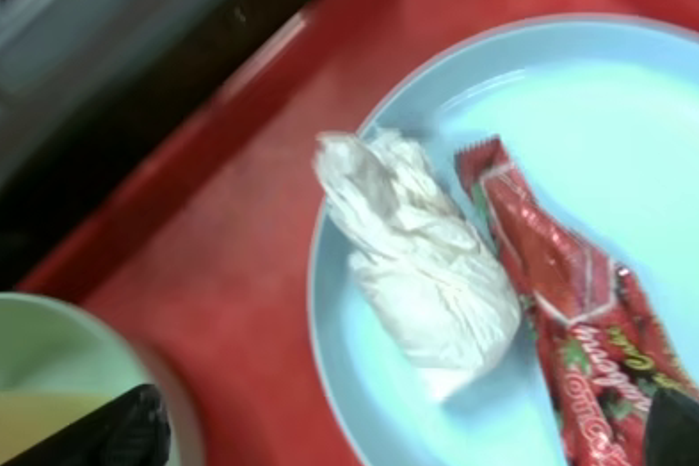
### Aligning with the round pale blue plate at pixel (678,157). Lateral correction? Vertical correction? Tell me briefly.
Just 0.097 m right and 0.000 m up.

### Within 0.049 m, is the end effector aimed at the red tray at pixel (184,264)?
Nope

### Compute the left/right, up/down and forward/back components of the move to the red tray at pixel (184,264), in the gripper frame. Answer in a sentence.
Move 0.085 m left, 0.041 m down and 0.117 m forward.

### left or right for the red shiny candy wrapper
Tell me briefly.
From what I can see, right.

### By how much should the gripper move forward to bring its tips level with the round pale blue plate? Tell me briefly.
0.123 m.

